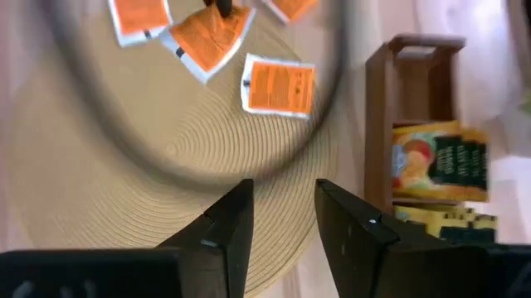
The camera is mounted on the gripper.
Question: From the camera's view, does putting your hand on the right side of the white packet at (284, 98) and pushing move the white packet at (284, 98) toward the orange-red packet at (141, 16)? Format: JSON
Answer: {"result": "yes"}

Question: If someone pokes the right side of the orange-red packet at (141, 16) from the camera's perspective, does it slide closer or farther with respect to the white packet at (284, 98)? Format: JSON
Answer: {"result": "farther"}

Question: With y measured downward from the top of the image, whose center has the lower y number, the white packet at (284, 98) or the orange-red packet at (141, 16)? Format: JSON
Answer: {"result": "the orange-red packet"}

